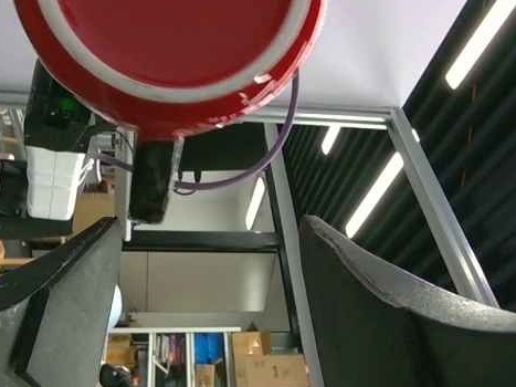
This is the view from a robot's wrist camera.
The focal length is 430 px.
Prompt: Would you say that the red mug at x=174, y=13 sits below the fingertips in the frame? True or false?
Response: false

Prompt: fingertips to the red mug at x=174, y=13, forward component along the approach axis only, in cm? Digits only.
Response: 1.5

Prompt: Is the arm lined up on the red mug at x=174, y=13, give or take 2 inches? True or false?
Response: false

